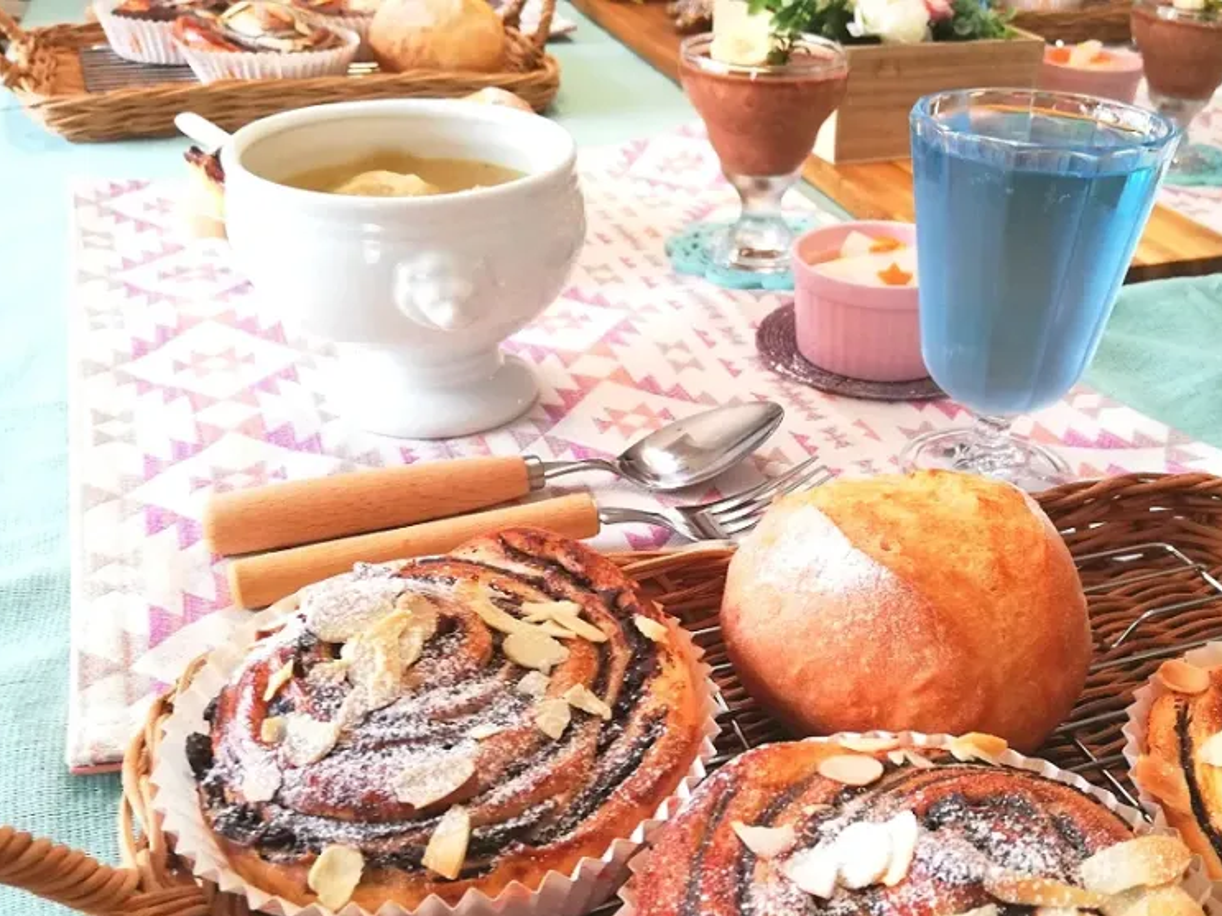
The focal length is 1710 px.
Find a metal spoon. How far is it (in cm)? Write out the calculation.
Pixel: (476, 482)
Opposite edges: (204, 532), (777, 423)
Size in pixels = √((777 − 204)² + (532 − 423)²) = 583 px
Real size ≈ 17.6 cm
Distance from the camera = focal length × real size ÷ size in pixels = 1710 × 17.6 ÷ 583 = 51.6 cm
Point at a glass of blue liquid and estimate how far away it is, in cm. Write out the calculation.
Pixel: (1023, 255)
Opposite edges: (977, 472), (1056, 94)
Size in pixels = √((1056 − 977)² + (472 − 94)²) = 386 px
Real size ≈ 12.4 cm
Distance from the camera = focal length × real size ÷ size in pixels = 1710 × 12.4 ÷ 386 = 54.9 cm
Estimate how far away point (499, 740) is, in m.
0.412
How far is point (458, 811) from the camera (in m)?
0.400
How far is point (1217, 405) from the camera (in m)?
0.665
